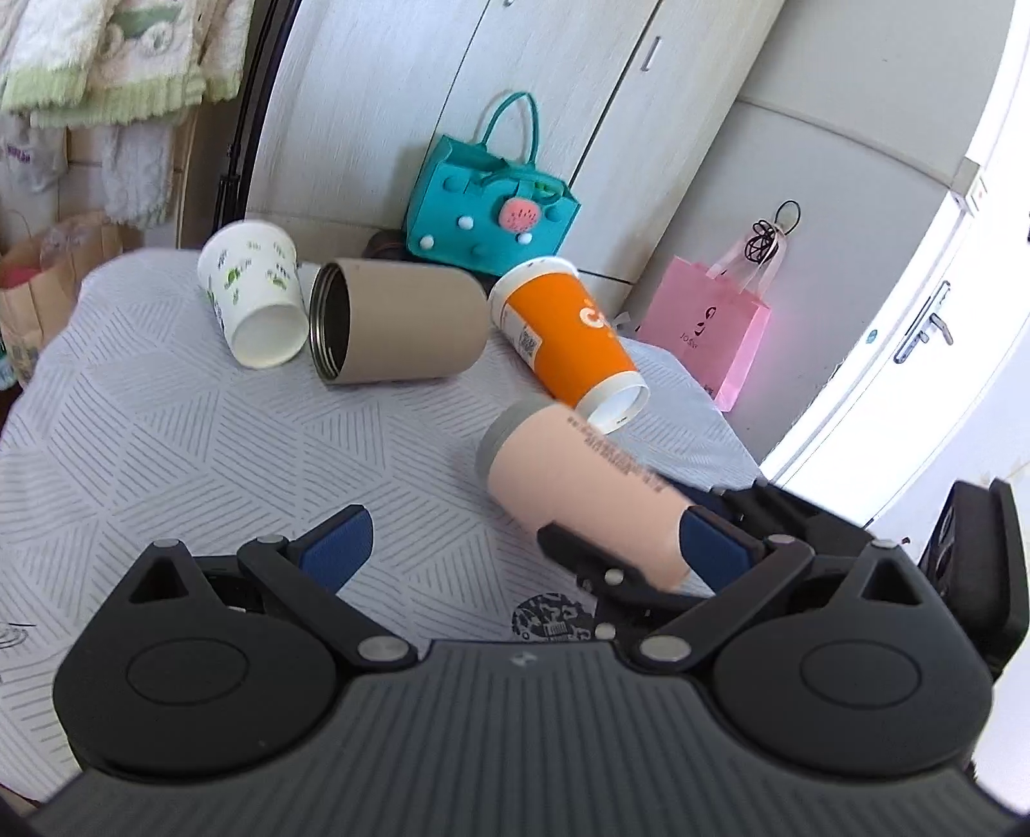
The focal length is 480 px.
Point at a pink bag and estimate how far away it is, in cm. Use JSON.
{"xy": [702, 315], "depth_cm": 101.6}
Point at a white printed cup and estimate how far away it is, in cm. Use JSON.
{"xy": [252, 283], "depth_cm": 23.9}
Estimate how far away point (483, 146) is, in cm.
85.3
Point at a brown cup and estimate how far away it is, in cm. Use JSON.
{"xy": [384, 320], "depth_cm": 25.3}
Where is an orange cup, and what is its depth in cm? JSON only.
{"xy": [541, 306], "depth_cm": 35.7}
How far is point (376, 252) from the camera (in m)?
0.85
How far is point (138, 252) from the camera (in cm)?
28.2
